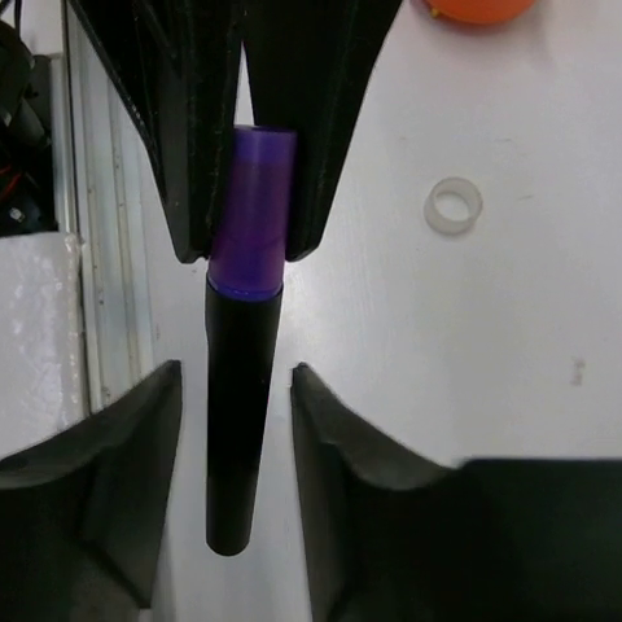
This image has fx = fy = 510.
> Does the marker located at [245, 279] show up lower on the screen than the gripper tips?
no
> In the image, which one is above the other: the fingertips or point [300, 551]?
the fingertips
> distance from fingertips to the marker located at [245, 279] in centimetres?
4.9 cm
